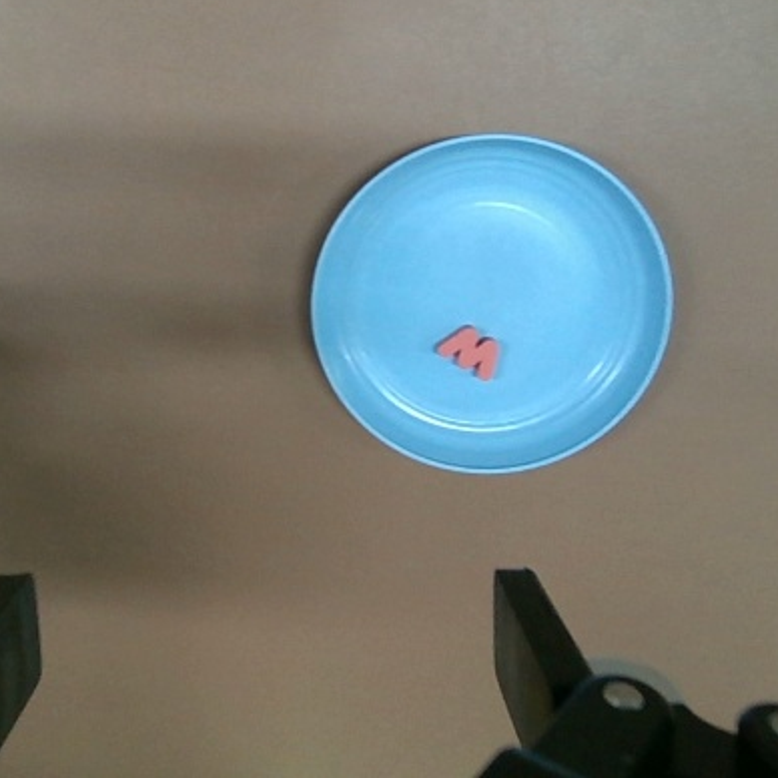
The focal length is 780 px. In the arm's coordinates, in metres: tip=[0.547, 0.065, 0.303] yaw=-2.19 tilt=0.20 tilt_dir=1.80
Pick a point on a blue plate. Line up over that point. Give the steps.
Blue plate: pixel (490, 301)
Spot straight below the gripper: (361, 270)
Gap right in the picture: about 0.074 m
Gap up in the picture: about -0.019 m
Picture right, in the arm's axes = (cos(yaw), sin(yaw)) = (cos(-2.19), sin(-2.19)) = (-0.580, -0.814)
Picture up, in the arm's axes = (-sin(yaw), cos(yaw)) = (0.814, -0.580)
Move = gap right * picture right + gap up * picture up = 0.074 * (-0.580, -0.814) + (-0.019) * (0.814, -0.580) = (-0.058, -0.049) m
Goal = tip + move = (0.547, 0.065) + (-0.058, -0.049) = (0.489, 0.016) m
Length of the move = sqrt((-0.058)^2 + (-0.049)^2) = 0.076 m
Lined up already (within 0.02 m)? 0.076 >= 0.02, so no
